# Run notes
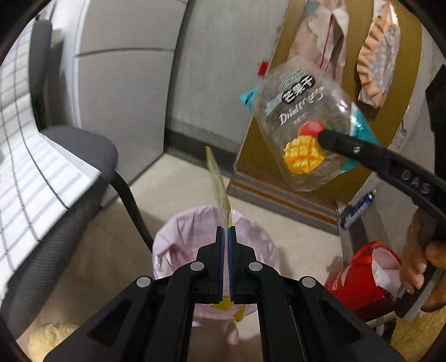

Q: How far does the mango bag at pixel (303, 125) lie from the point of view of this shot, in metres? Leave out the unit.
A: 0.141
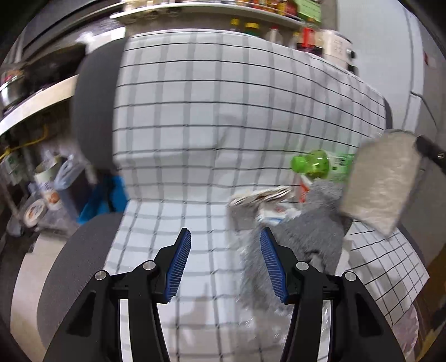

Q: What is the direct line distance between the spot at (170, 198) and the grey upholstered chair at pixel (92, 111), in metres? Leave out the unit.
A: 0.231
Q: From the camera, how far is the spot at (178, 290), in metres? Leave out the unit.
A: 0.191
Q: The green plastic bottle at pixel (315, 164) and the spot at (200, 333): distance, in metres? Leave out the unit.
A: 0.326
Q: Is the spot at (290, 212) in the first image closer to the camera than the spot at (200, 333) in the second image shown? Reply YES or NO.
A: NO
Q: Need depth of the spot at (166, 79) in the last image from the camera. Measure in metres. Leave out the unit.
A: 0.226
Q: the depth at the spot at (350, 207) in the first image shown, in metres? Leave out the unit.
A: 0.881
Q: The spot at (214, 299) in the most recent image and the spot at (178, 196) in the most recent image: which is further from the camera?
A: spot at (178, 196) in the most recent image
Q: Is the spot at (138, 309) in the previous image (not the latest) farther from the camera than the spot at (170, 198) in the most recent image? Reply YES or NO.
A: NO
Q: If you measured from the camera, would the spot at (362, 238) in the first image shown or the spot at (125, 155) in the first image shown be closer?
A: spot at (125, 155) in the first image shown
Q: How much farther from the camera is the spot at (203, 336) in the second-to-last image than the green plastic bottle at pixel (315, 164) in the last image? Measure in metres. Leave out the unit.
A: 0.086
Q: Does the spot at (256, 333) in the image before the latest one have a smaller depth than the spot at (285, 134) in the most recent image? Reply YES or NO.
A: NO
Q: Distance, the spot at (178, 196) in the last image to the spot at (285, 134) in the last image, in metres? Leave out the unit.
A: 0.239
